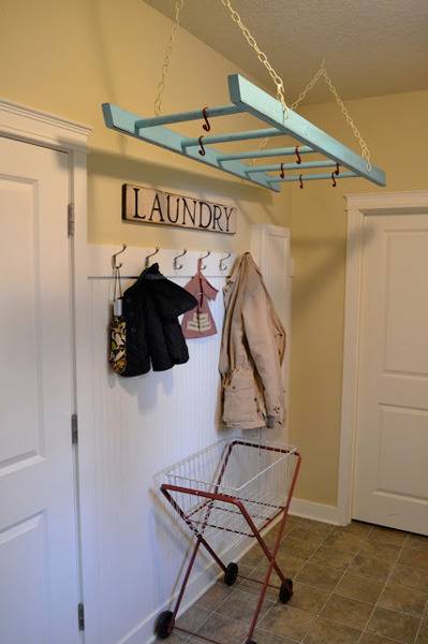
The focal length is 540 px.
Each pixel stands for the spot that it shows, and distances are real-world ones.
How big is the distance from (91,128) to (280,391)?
1.67m

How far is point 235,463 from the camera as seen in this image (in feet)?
9.93

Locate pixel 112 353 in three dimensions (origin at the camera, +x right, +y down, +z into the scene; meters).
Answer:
(-0.38, 0.12, 2.03)

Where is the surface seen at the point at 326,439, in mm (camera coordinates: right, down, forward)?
(743, 775, 3557)

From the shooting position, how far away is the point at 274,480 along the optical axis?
11.5ft

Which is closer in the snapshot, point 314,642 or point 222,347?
point 314,642

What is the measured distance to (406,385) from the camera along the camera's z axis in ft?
11.0

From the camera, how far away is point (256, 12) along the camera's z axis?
225 cm

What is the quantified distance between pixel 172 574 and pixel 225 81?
2449 mm

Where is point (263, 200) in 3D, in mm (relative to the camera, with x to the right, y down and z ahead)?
(294, -725, 3211)

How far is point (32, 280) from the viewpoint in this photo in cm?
174

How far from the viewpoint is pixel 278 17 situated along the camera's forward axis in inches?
90.4

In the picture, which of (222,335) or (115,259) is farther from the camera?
(222,335)

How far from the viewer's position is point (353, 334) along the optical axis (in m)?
3.42

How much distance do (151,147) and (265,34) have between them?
794 millimetres

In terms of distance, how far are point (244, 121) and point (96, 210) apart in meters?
1.34

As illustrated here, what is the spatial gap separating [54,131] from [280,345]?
1838 mm

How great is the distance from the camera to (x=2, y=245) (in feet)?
5.38

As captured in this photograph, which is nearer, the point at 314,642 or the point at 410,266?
the point at 314,642

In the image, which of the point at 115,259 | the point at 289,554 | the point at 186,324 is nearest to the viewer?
the point at 115,259

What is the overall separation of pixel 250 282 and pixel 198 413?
2.44 feet

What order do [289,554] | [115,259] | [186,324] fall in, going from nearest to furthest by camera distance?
[115,259] → [186,324] → [289,554]

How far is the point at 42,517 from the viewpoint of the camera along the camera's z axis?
1832mm
